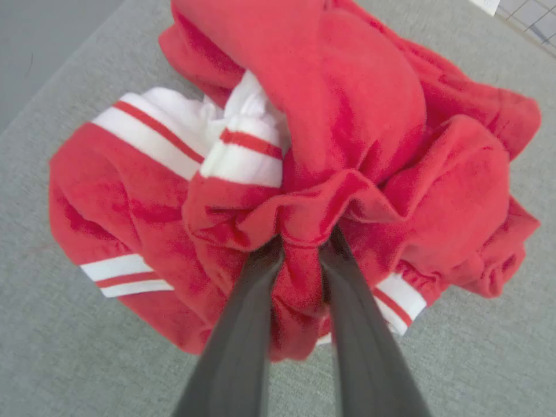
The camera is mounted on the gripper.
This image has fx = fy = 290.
**Question:** Which object lies further away from the lens, the spot at pixel <418, 33> or the spot at pixel <154, 395>?
**Answer:** The spot at pixel <418, 33>

**Question:** Quick one: depth of the spot at pixel <506, 401> in inches?
**Answer:** 5.1 in

**Question:** Looking at this photo, is the spot at pixel <548, 26> or the spot at pixel <65, 347> farther from where the picture was taken?
**Answer:** The spot at pixel <548, 26>

